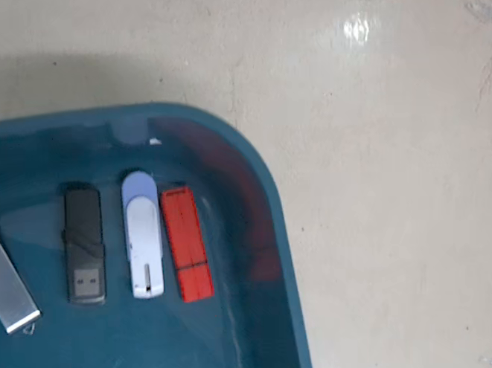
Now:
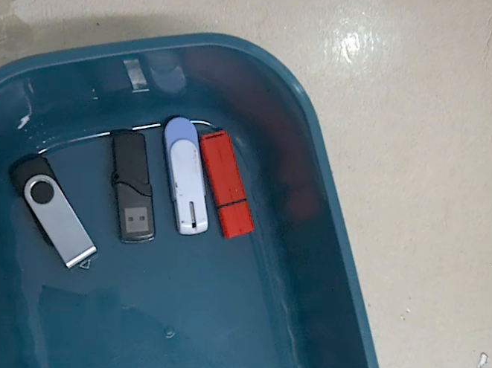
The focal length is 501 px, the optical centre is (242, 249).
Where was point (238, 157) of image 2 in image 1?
[200, 217]
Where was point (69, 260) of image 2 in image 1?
[10, 325]
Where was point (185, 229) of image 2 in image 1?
[139, 292]
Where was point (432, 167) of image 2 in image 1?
[411, 226]
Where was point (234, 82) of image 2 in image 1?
[194, 146]
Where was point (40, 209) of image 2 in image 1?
out of view
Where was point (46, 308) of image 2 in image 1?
out of view
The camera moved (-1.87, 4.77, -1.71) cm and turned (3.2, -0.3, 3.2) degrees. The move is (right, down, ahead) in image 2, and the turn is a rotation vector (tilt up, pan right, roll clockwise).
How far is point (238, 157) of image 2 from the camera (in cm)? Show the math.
Match in image 1: (200, 217)
Lens distortion: small, but non-square pixels can throw off triangulation
Depth ≈ 28.5 cm
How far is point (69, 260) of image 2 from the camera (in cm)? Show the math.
Match in image 1: (10, 325)
Lens distortion: small, but non-square pixels can throw off triangulation
Depth ≈ 24.9 cm
